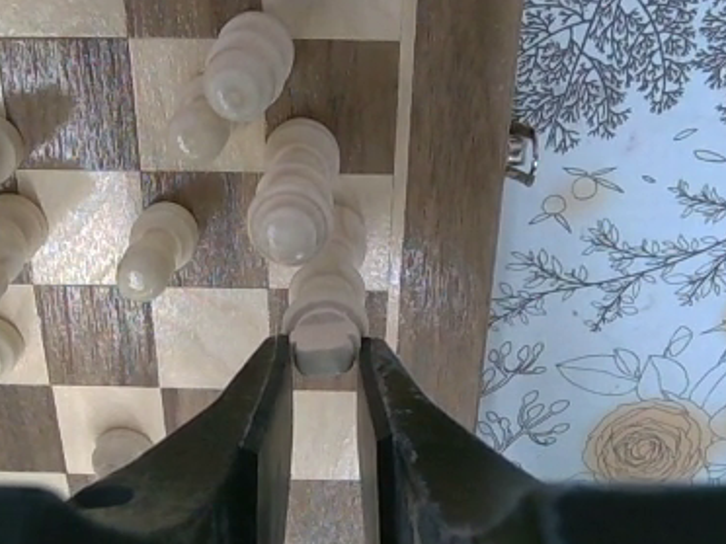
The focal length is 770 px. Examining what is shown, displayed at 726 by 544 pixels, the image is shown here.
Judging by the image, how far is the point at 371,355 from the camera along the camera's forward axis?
0.431 ft

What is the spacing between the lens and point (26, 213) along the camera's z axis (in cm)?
17.6

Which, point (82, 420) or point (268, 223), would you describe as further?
point (82, 420)

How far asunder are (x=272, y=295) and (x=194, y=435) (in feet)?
0.326

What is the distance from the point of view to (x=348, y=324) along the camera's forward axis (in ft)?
0.486

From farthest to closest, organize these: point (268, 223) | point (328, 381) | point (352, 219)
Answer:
point (328, 381), point (352, 219), point (268, 223)

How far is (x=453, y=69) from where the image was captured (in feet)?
0.554

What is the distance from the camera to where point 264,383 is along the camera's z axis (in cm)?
11.5

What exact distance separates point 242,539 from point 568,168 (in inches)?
6.29

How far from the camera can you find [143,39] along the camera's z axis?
6.47 inches

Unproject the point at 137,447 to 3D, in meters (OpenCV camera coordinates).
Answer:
(-0.062, 0.048, 0.208)

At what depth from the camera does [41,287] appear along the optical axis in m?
0.191

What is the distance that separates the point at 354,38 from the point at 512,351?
109mm

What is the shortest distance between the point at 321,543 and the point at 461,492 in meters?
0.167

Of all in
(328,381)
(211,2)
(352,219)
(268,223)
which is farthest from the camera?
(328,381)

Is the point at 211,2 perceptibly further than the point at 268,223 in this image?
Yes

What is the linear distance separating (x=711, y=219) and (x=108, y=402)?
17.2cm

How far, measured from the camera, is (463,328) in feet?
0.651

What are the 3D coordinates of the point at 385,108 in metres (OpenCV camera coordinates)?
(0.005, -0.037, 0.172)

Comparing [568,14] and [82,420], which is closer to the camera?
[568,14]

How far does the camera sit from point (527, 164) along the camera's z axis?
19.2cm

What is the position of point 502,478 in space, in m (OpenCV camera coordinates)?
(0.014, 0.022, 0.081)

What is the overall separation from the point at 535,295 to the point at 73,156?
0.428ft
